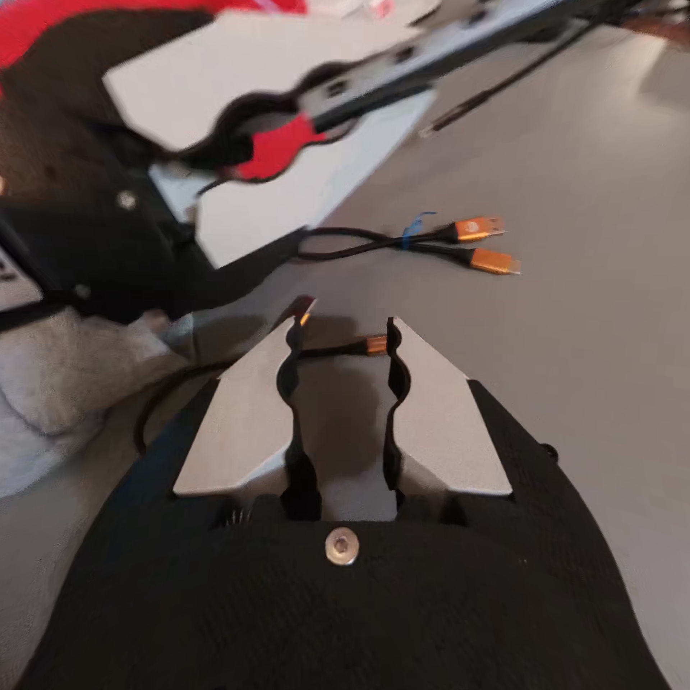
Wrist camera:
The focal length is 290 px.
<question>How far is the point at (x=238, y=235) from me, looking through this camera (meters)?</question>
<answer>0.110</answer>
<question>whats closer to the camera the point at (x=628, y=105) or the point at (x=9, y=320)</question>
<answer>point at (x=9, y=320)</answer>
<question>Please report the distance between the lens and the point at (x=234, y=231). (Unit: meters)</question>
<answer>0.109</answer>
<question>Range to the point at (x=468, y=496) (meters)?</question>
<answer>0.062</answer>
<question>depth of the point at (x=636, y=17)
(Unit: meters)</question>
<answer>0.241</answer>
